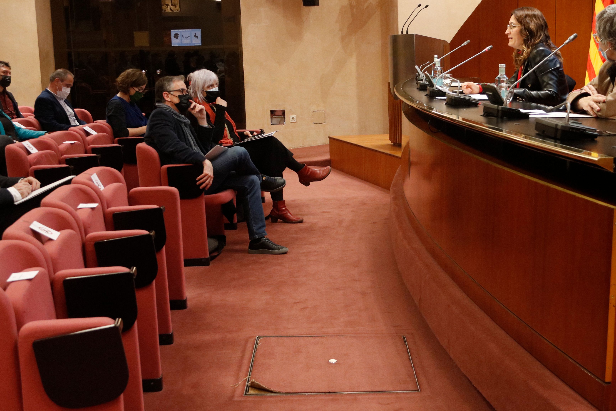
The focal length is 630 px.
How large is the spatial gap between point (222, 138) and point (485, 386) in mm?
3019

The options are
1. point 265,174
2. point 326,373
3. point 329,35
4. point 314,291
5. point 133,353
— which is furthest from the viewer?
point 329,35

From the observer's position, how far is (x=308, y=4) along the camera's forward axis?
7.97 meters

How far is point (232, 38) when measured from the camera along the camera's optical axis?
8.89 metres

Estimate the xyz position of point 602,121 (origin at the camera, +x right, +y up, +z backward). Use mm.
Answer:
(1062, 303, -2250)

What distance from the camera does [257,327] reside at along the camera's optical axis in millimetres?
2869

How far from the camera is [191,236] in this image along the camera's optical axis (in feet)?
12.3

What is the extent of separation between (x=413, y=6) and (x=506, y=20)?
1.10 meters

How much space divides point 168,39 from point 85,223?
282 inches

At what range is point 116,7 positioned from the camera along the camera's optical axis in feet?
28.9

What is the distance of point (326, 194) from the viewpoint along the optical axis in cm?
579

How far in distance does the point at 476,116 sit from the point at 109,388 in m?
1.59

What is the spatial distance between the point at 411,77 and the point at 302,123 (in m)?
3.52

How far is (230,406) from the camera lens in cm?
219

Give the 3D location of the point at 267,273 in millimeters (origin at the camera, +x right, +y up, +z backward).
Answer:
(-229, -388, -3637)

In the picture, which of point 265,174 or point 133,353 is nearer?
point 133,353

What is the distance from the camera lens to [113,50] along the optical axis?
8.87m

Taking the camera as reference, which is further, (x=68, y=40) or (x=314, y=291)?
(x=68, y=40)

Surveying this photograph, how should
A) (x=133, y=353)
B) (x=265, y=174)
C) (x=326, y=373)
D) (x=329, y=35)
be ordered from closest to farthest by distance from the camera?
1. (x=133, y=353)
2. (x=326, y=373)
3. (x=265, y=174)
4. (x=329, y=35)

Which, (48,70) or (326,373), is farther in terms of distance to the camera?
(48,70)

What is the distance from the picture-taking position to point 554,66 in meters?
3.24

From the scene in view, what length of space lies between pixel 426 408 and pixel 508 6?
6.31 meters

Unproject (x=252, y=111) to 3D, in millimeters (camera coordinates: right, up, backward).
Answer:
(-758, 1287, -8629)
